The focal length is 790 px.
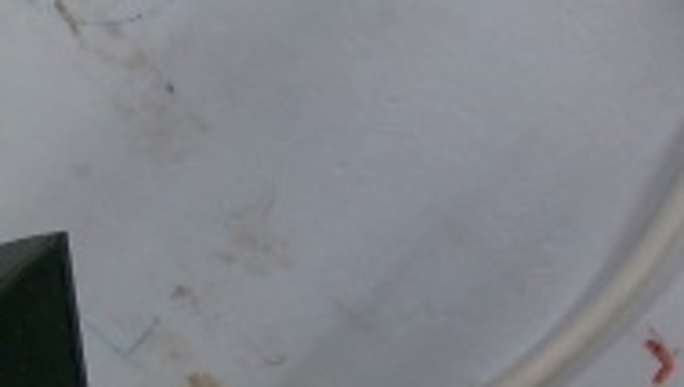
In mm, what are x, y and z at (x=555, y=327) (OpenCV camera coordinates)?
(53, 33, 191)

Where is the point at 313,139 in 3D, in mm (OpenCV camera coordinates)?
(-7, -13, 201)

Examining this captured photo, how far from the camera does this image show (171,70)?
20.6 centimetres

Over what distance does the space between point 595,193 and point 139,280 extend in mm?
117

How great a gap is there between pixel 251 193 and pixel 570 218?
3.15 inches

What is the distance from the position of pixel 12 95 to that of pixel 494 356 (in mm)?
141

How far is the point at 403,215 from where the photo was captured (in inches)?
7.76

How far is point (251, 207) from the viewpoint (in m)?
0.200

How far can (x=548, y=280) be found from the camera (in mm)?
193

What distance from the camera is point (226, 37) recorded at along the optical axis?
0.673ft

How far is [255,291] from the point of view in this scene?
0.198 meters

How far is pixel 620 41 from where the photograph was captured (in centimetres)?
19.7

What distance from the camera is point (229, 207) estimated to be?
201 mm

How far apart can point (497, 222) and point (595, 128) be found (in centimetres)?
3.4
